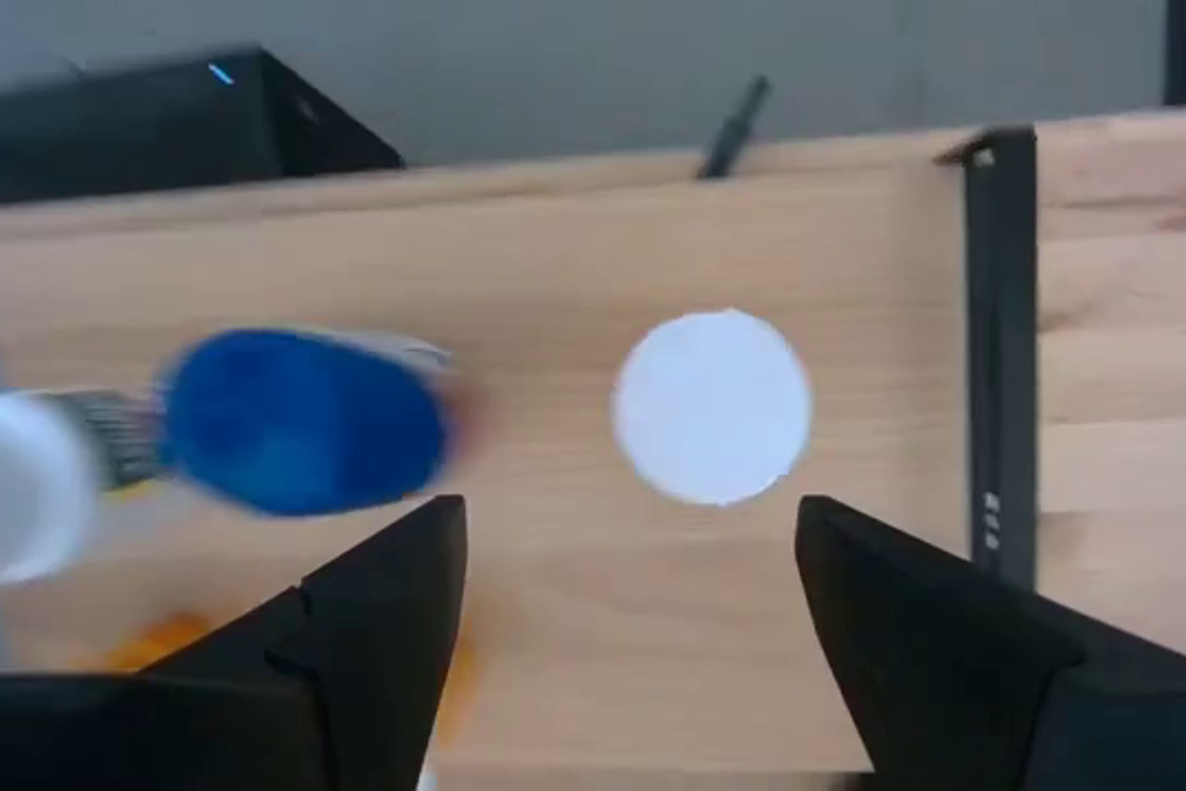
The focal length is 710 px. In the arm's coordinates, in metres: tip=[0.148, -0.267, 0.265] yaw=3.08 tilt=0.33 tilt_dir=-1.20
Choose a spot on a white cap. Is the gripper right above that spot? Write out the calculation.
White cap: at (712, 398)
Going straight down, the gripper lands at: (654, 462)
Error right in the image ≈ 0.013 m
Error up in the image ≈ 0.015 m
Image right, in the arm's axes = (cos(yaw), sin(yaw)) = (cos(3.08), sin(3.08)) = (-0.998, 0.062)
Image up, in the arm's axes = (-sin(yaw), cos(yaw)) = (-0.062, -0.998)
Move = error right * image right + error up * image up = 0.013 * (-0.998, 0.062) + 0.015 * (-0.062, -0.998) = (-0.014, -0.014) m
New position = tip + move = (0.148, -0.267) + (-0.014, -0.014) = (0.134, -0.281) m
Distance to move = sqrt((-0.014)^2 + (-0.014)^2) = 0.01980 m
Lined up (within 0.02 m)? 0.01980 < 0.02, so yes
